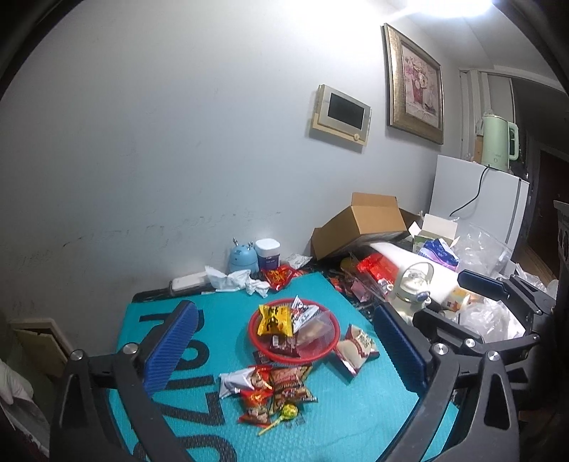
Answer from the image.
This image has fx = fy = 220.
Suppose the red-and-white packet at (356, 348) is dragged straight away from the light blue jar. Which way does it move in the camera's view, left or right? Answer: right
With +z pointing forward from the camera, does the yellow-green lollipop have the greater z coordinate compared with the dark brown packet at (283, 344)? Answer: no
